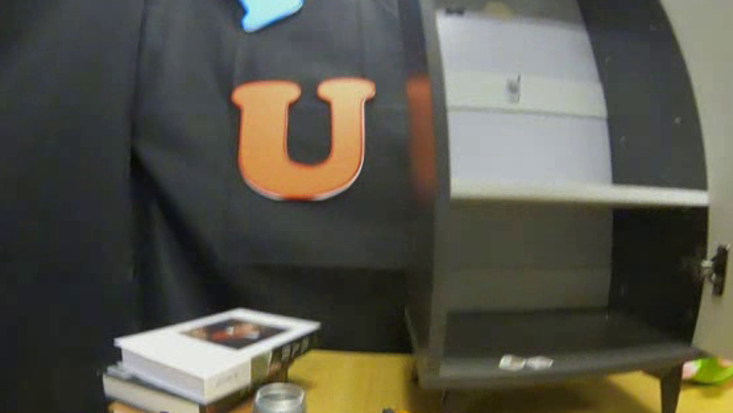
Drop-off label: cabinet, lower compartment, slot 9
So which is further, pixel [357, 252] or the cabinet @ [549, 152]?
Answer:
Pixel [357, 252]
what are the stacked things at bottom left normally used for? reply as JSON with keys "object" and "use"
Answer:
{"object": "books", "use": "reading"}
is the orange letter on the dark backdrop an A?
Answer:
No, the orange letter is a U.
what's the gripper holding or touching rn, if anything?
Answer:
I can't see the gripper holding or touching anything in this view.
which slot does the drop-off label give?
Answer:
Slot 9
